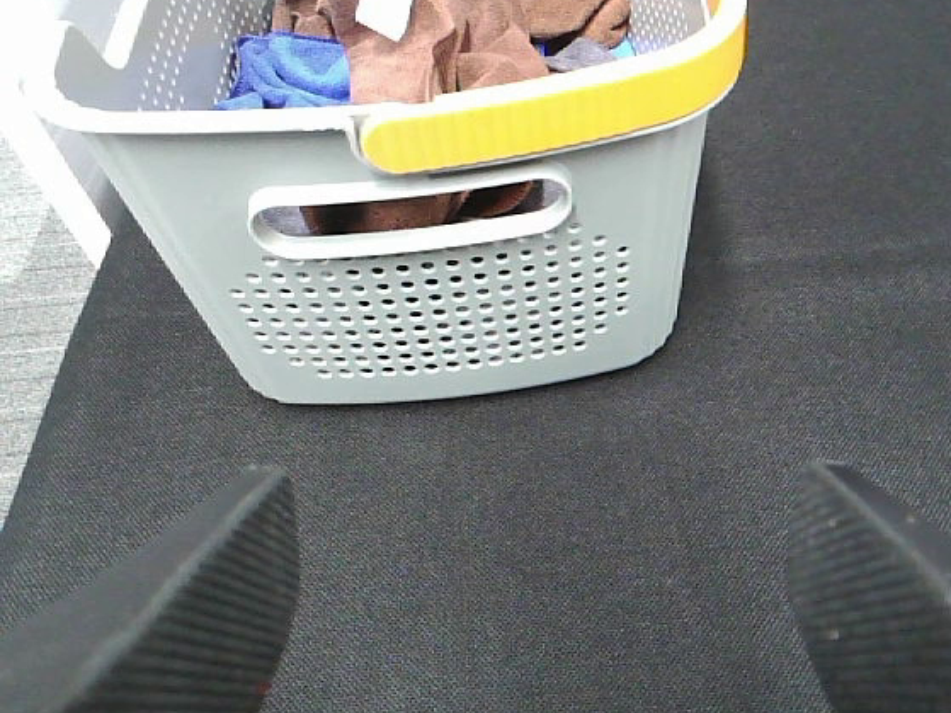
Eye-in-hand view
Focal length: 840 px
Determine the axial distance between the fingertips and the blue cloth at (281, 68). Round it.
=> I'd say 0.40 m.
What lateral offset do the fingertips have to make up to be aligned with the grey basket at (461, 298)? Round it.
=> 0.03 m to the left or so.
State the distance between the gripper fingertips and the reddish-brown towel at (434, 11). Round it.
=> Looks like 0.39 m.
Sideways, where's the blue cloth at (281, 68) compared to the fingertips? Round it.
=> 0.14 m to the left, roughly.
